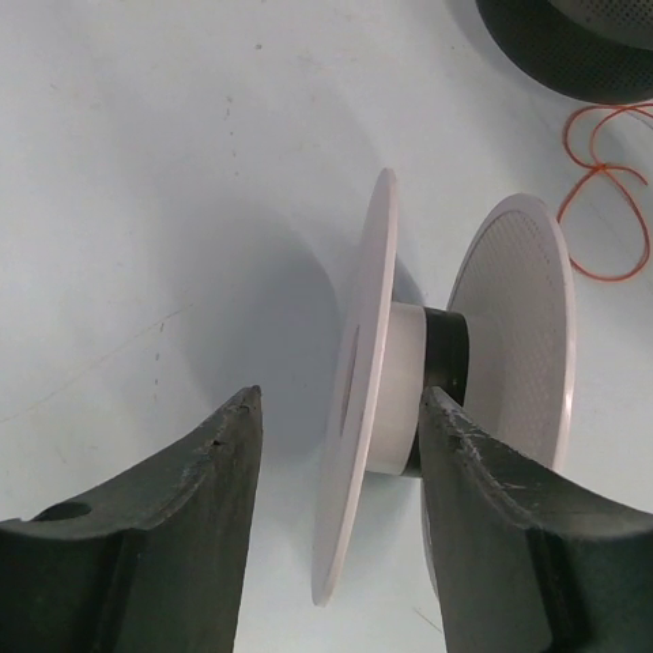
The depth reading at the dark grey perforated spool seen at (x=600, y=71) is 415 millimetres.
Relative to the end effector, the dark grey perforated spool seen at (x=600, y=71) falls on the right.
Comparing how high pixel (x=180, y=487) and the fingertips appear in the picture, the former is lower.
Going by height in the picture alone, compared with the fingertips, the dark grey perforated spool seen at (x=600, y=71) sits higher.
